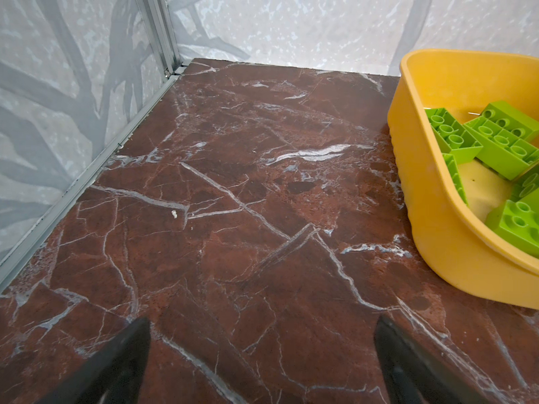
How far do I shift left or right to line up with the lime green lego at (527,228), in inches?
7.8 inches right.

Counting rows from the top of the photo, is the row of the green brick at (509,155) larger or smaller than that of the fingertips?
Smaller.

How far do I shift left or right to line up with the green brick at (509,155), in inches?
9.1 inches right.

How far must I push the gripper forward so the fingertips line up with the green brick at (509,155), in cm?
About 14.1 centimetres.

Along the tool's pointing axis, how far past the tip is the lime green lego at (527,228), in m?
About 0.079 metres.

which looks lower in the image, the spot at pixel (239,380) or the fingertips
The spot at pixel (239,380).

